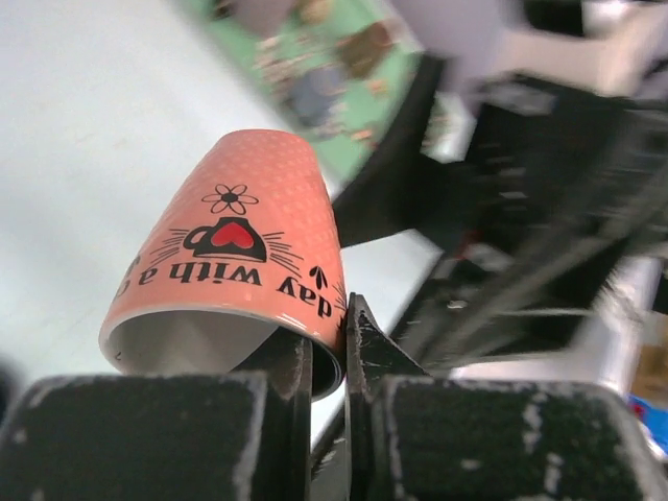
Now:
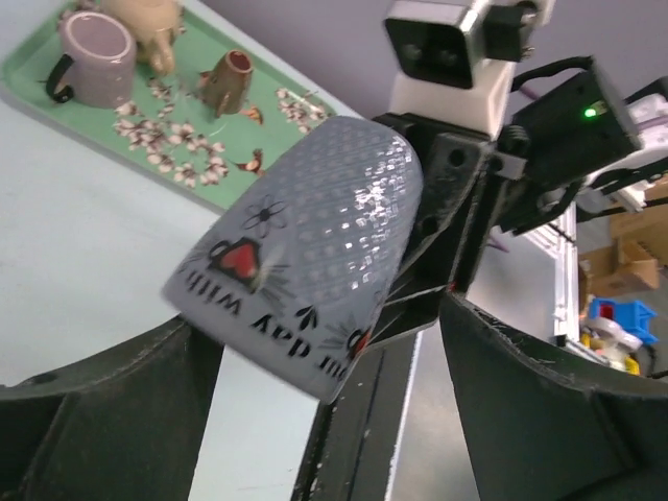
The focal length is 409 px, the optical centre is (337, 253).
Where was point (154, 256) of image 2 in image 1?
hidden
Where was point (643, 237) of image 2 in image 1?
out of view
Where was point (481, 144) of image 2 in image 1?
moved
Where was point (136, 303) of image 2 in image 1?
hidden
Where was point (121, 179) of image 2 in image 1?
[246, 104]
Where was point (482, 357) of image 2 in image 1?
on the gripper
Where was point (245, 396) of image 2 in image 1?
hidden
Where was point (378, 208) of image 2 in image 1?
moved
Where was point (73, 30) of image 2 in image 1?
out of view
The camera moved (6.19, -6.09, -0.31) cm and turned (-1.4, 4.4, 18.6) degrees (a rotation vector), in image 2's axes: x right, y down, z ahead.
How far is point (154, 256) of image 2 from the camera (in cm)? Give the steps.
Match in image 1: hidden, so can't triangulate
Depth by eye ≈ 53.8 cm
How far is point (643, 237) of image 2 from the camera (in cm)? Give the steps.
Match in image 1: out of view, so can't triangulate
Depth by eye ≈ 252.1 cm
